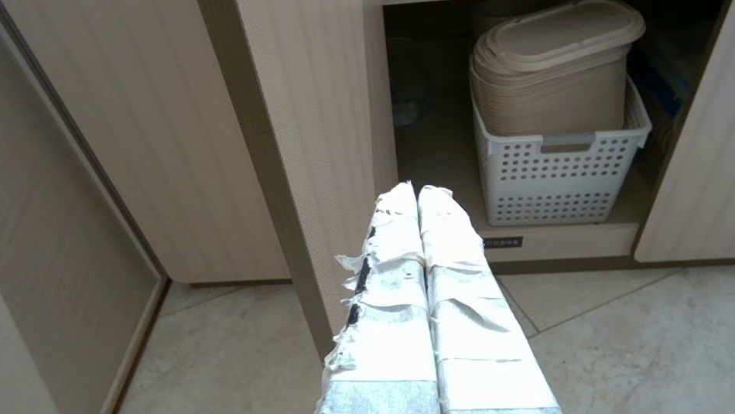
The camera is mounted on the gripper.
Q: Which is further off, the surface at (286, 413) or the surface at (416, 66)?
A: surface at (416, 66)
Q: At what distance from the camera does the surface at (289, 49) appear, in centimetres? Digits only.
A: 24.8
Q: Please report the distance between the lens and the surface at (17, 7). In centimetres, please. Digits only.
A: 61.3
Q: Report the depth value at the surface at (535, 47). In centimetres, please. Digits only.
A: 72.9
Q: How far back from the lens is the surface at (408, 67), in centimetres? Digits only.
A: 126.8
